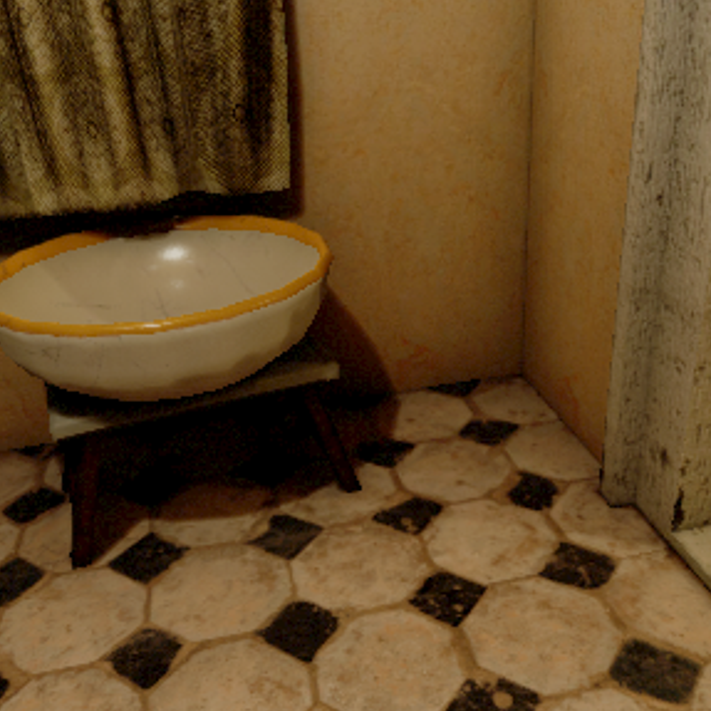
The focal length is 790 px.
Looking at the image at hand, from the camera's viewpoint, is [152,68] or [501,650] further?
[152,68]

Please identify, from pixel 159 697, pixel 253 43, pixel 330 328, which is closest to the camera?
pixel 159 697

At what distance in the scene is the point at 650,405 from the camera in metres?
1.58

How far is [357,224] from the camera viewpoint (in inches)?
80.7

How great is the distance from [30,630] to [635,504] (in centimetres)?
125

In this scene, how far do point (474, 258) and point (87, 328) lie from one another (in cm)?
114

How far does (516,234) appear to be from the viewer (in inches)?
84.4

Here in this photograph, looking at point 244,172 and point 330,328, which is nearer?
point 244,172

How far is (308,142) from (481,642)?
1216mm

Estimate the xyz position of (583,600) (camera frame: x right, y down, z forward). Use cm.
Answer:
(43, 46, 145)

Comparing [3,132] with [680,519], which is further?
[3,132]

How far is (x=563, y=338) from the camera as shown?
6.53 ft

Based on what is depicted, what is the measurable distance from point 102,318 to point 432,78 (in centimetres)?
96

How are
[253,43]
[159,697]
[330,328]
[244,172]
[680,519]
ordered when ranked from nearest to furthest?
[159,697], [680,519], [253,43], [244,172], [330,328]

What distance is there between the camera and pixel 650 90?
1.35 m

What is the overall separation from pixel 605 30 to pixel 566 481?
0.96 metres

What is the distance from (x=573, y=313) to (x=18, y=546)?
137 cm

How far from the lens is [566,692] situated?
4.15ft

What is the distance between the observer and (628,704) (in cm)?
123

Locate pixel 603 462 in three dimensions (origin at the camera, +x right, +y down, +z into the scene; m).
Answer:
(0.55, 0.24, 1.71)

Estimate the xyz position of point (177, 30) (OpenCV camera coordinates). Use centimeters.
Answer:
(-36, -66, 169)

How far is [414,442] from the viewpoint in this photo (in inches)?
79.1

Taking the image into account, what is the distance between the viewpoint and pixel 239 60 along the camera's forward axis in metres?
1.74
